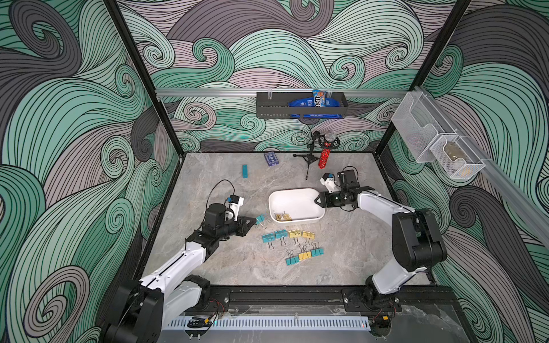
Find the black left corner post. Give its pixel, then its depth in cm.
(111, 5), 71.3 cm
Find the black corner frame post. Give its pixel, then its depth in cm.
(461, 7), 71.6 cm
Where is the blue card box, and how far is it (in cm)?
(272, 159), 118.0 cm
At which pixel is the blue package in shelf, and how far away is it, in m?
(309, 101), 0.938 m
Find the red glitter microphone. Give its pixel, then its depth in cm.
(331, 135), 92.2 cm
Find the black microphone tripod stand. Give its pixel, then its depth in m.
(316, 139), 1.025 m
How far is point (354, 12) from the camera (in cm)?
76.0
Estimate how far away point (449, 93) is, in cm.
78.5
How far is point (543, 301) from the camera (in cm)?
51.4
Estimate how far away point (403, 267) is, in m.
0.490
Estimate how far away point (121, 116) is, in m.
0.789
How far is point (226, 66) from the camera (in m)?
0.903
